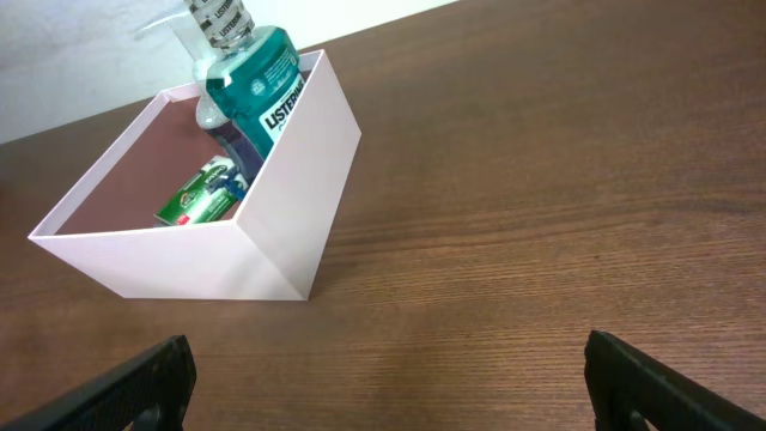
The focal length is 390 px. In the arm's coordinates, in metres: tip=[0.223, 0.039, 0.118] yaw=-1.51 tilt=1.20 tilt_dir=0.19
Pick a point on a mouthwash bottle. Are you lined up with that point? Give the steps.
Mouthwash bottle: pixel (254, 84)
Going straight down, the gripper lands: below the picture
Error right in the picture ≈ -0.097 m
Error up in the picture ≈ 0.206 m
Picture right, in the arm's axes = (cos(yaw), sin(yaw)) = (cos(-1.51), sin(-1.51)) = (0.061, -0.998)
Picture up, in the arm's axes = (-sin(yaw), cos(yaw)) = (0.998, 0.061)
Move = error right * picture right + error up * picture up = -0.097 * (0.061, -0.998) + 0.206 * (0.998, 0.061) = (0.200, 0.109) m
New position = tip + move = (0.223, 0.039) + (0.200, 0.109) = (0.423, 0.148) m
Distance to move = sqrt(0.200^2 + 0.109^2) = 0.228 m
Lined up (within 0.02 m)? 0.228 >= 0.02, so no
